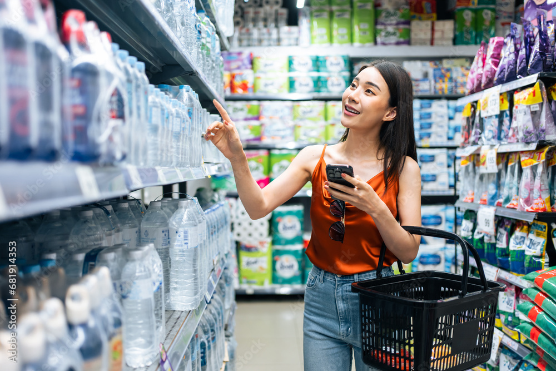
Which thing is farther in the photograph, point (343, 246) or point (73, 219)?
point (343, 246)

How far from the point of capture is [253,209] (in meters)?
1.58

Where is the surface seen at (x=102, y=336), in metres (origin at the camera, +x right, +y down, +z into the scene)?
(-0.32, 0.28, 0.71)

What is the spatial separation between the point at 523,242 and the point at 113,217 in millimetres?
2286

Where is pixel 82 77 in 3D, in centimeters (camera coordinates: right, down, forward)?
(-34, -19, 67)

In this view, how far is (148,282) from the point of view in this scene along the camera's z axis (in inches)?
37.1

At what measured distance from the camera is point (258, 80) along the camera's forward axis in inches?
173

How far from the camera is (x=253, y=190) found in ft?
4.99

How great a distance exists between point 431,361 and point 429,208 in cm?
355

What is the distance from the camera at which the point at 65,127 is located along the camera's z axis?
2.09 feet

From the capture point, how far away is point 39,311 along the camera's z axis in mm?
619

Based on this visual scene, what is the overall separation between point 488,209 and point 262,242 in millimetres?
2358

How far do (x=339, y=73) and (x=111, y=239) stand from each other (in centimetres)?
375

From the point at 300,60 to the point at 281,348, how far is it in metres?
3.00

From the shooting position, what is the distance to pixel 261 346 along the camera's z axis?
3.32 m

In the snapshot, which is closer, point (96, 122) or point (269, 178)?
point (96, 122)

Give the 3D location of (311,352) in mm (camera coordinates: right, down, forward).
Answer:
(128, 637, 1471)

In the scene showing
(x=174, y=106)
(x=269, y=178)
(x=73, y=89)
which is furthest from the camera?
(x=269, y=178)

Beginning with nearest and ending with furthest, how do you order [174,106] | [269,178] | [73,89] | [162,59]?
[73,89] → [174,106] → [162,59] → [269,178]

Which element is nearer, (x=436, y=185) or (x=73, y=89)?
(x=73, y=89)

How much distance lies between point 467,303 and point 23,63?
3.93 feet

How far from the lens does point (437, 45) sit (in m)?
4.56

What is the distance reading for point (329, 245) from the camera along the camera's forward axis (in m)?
1.51
